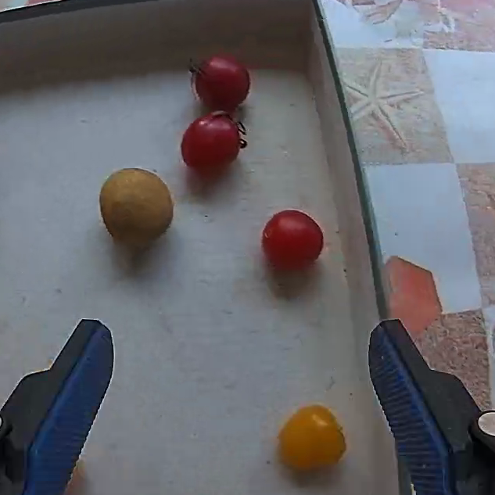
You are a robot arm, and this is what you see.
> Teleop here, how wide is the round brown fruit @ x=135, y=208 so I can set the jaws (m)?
0.026 m
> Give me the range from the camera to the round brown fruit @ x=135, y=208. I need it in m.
0.161 m
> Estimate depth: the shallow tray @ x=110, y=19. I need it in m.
0.199 m
